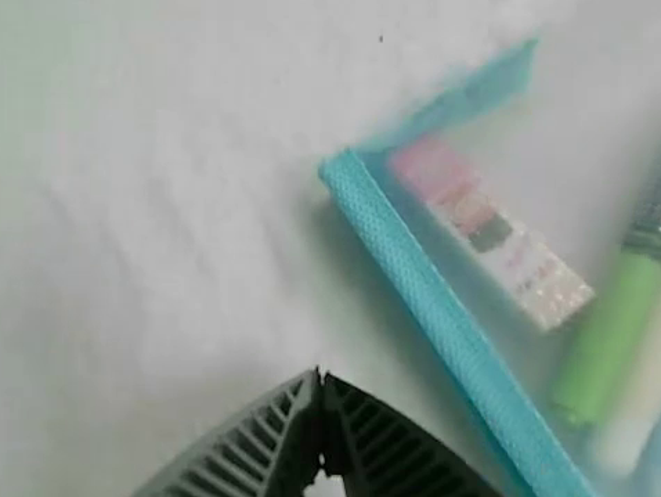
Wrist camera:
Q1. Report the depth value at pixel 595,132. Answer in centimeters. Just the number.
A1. 17.9

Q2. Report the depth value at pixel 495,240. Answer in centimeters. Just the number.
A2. 17.5

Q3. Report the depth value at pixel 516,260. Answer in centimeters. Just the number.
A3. 17.1

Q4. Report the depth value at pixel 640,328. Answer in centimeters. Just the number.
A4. 15.7

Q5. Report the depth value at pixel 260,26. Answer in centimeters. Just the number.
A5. 22.1

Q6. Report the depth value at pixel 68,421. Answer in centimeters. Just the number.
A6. 18.6

